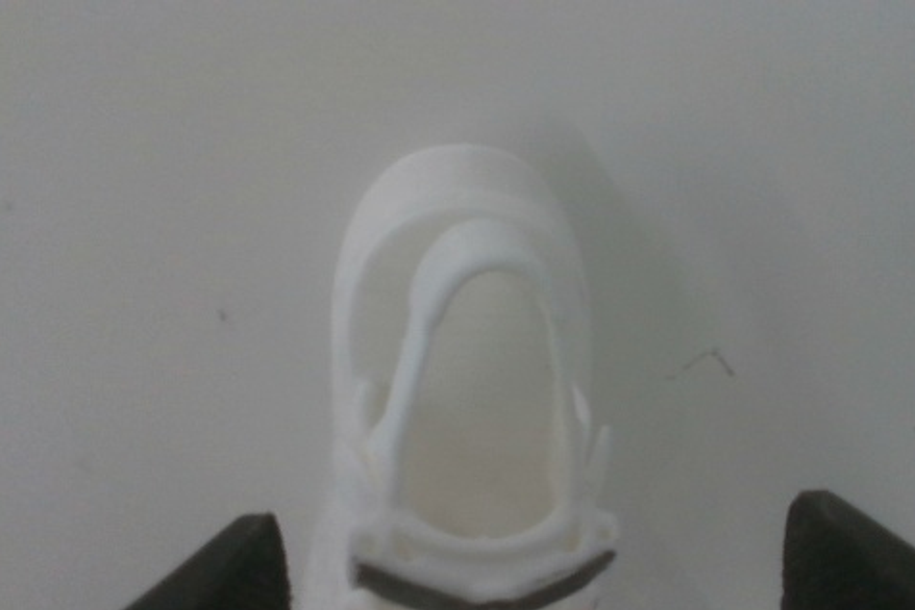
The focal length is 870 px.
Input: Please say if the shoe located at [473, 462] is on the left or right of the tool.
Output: Left
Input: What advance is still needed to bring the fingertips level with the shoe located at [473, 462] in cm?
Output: Around 4.3 cm
